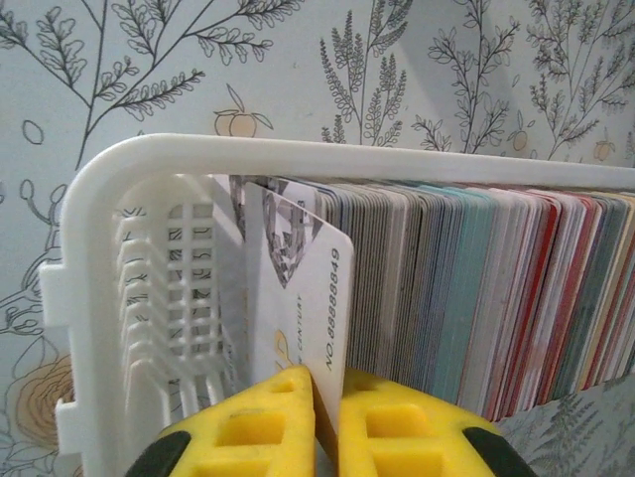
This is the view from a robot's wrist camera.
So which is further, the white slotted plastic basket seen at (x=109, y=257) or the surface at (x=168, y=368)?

surface at (x=168, y=368)

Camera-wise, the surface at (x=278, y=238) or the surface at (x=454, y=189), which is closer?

surface at (x=278, y=238)

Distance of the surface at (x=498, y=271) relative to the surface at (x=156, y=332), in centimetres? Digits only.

11.1

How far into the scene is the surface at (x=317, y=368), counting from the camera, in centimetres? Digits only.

8.2

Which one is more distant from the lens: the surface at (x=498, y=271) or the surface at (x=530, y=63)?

surface at (x=530, y=63)

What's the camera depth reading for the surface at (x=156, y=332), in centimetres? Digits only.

12.8

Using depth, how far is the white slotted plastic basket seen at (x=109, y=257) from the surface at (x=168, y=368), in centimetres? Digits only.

6.0

